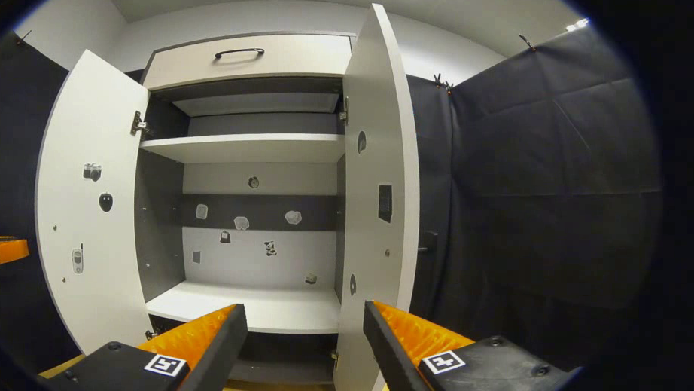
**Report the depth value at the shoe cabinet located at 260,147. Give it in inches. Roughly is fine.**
20 inches

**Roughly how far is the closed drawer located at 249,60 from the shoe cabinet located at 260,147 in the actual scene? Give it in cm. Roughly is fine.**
24 centimeters

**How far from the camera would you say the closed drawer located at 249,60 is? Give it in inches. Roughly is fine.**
17 inches

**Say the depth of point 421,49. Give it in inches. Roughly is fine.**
52 inches

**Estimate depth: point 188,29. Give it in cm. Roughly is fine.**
95 centimeters

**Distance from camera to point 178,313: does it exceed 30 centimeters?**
yes

